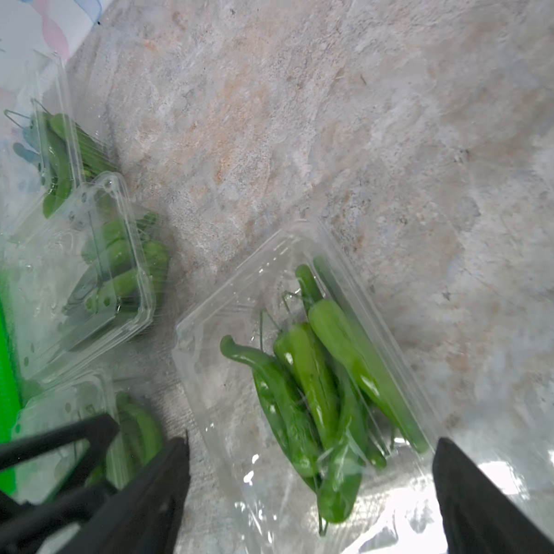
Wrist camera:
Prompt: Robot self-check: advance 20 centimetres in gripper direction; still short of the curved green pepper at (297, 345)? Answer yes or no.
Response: no

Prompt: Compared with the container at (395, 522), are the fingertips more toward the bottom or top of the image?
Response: top

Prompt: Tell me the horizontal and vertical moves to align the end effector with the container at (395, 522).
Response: right by 5.2 centimetres, down by 14.1 centimetres

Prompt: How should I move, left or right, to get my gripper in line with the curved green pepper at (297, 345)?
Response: left

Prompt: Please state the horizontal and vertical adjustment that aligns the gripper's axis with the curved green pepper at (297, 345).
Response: left by 1.5 centimetres, down by 4.4 centimetres

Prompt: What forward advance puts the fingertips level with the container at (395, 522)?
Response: 5.5 centimetres

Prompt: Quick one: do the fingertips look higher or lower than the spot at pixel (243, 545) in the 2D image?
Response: higher

